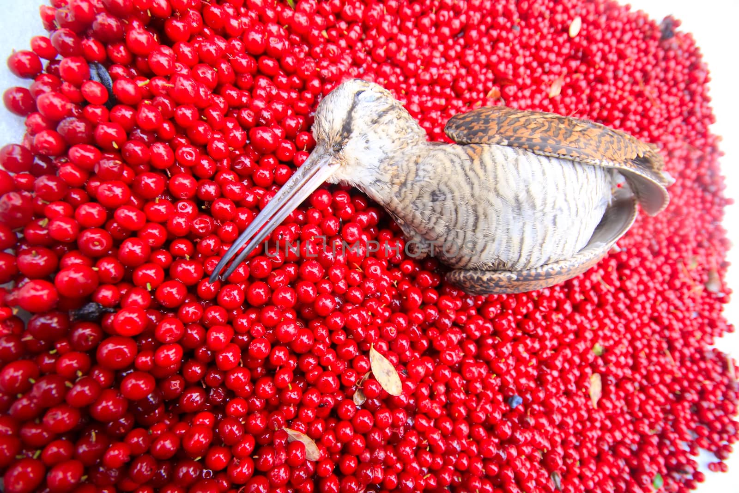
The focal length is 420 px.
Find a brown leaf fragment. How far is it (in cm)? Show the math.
Position in the image: (385, 373)
Endpoints: (369, 348), (399, 395)
Apparent size = √((399 − 369)² + (395 − 348)²) = 56 px
Real size ≈ 2.6 cm
Depth = focal length × real size / apparent size = 420 × 2.6 / 56 = 19.5 cm
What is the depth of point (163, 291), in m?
0.17
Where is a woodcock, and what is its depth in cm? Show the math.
Position in the image: (476, 186)
Endpoints: (299, 171), (665, 204)
Apparent size = √((665 − 299)² + (204 − 171)²) = 367 px
Real size ≈ 18.0 cm
Depth = focal length × real size / apparent size = 420 × 18.0 / 367 = 20.6 cm
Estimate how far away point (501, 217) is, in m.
0.20
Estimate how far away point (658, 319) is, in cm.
27.9
